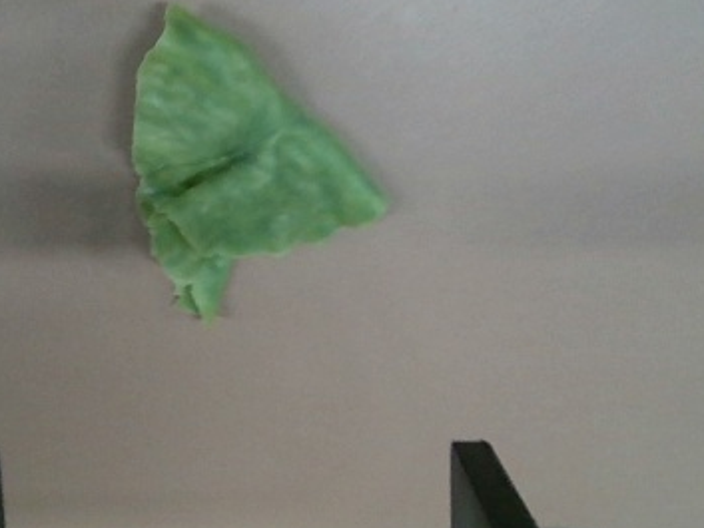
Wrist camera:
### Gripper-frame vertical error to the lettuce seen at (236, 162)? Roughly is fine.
2 in up.

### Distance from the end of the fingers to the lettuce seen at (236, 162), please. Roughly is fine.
Roughly 6 in.

